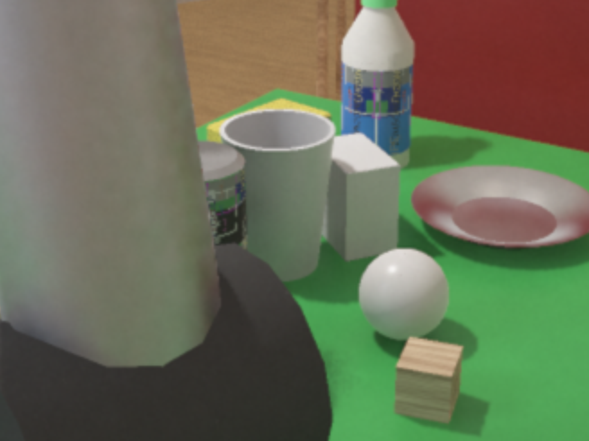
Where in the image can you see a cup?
[284,185]

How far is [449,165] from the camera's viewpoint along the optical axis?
897mm

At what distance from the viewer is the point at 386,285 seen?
24.35 inches

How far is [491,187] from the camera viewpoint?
83.4cm

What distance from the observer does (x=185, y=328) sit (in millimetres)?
386

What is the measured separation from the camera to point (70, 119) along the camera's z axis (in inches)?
13.74

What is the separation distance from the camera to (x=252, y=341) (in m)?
0.401

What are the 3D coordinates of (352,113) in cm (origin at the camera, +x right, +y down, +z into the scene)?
(5.0, -9.1, 87.0)

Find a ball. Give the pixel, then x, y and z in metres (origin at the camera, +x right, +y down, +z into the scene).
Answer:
[404,294], at (0.067, 0.045, 0.615)

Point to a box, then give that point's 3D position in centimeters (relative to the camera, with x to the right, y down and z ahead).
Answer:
(361, 199), at (4.8, -1.5, 72.3)

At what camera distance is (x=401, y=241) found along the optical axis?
769 mm

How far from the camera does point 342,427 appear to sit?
1.873 feet
